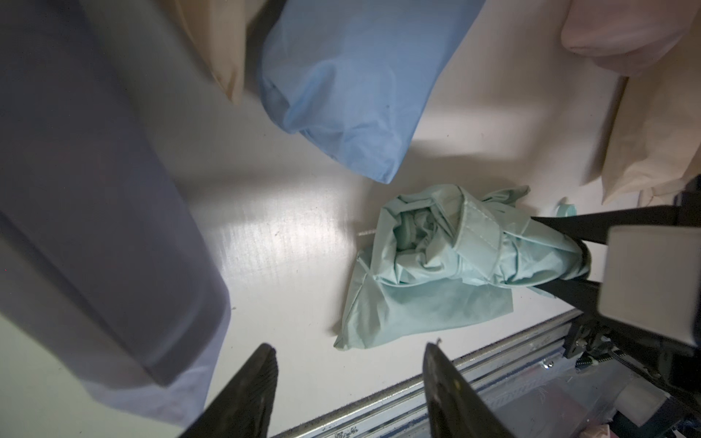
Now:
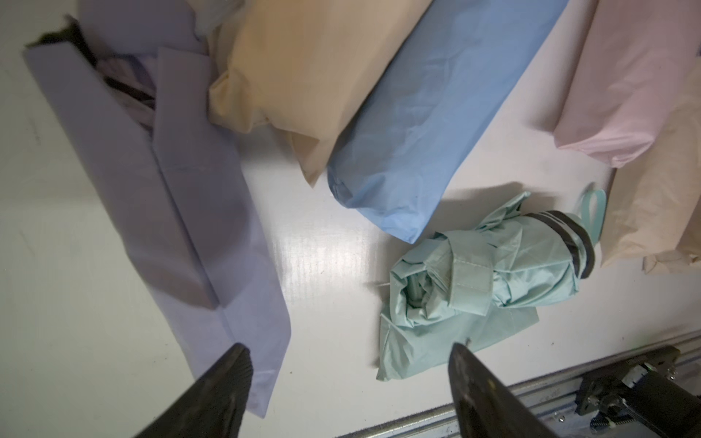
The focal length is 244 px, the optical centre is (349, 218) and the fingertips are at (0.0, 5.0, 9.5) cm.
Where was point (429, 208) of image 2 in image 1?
[406, 129]
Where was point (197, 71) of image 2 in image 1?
out of view
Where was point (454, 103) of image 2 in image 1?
out of view
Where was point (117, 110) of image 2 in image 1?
out of view
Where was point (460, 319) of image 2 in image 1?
[444, 291]
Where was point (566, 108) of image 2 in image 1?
[575, 2]
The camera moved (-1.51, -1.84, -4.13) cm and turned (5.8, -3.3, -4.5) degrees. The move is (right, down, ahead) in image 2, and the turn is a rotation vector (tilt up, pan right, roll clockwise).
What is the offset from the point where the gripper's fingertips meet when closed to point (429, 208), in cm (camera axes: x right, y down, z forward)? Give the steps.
Match in image 1: (406, 129)
Lens distortion: small
Corrected for the turn = (406, 129) rotated by (-5.8, 3.3, 4.5) degrees = (425, 160)
Disparity in y = 160 − 208 = -48 px
Pixels from centre = 160 − 218 = -58 px
Depth = (focal length × move down − pixels from centre × move ahead) ÷ disparity = (244 × (-1.84) − (-58) × (-4.13)) ÷ (-48) = (-448.96 − 239.54) ÷ (-48) = -688.5 ÷ (-48) = 14.3 cm
Right of the camera = (x − centre x) × depth ÷ focal length = (429 − 349) × 14.3 ÷ 244 = 4.7 cm
Down from the camera = (y − centre y) × depth ÷ focal length = (208 − 218) × 14.3 ÷ 244 = -0.6 cm
Offset = (right, down, depth) − fingertips = (4.7, -0.6, 14.3) − (0.0, 5.0, 9.5) = (4.7, -5.6, 4.8) cm
Is that point where the fingertips would close? no
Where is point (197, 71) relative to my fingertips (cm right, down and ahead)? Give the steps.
Match in image 1: out of view, so can't triangulate
Depth ≈ 10.0 cm
Right of the camera ≈ -6.2 cm
Down from the camera ≈ -5.7 cm
Offset = (right, down, depth) − fingertips = (-6.2, -5.7, 10.0) − (0.0, 5.0, 9.5) = (-6.2, -10.7, 0.5) cm
Is that point where the fingertips would close? no
